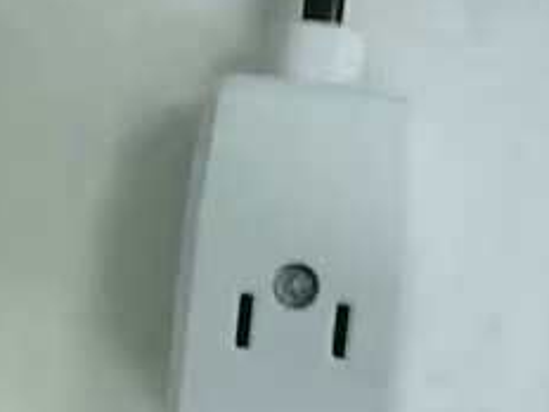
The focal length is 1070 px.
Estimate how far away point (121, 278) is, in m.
0.155
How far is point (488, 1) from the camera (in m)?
0.145
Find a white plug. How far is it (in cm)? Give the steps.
Pixel: (289, 280)
Edges: (184, 241), (404, 260)
Size in the image = √((404 − 184)² + (260 − 241)²) = 221 px
Actual size ≈ 2.8 cm
Distance = focal length × actual size ÷ size in the image = 1070 × 2.8 ÷ 221 = 13.6 cm
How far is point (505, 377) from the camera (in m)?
0.155
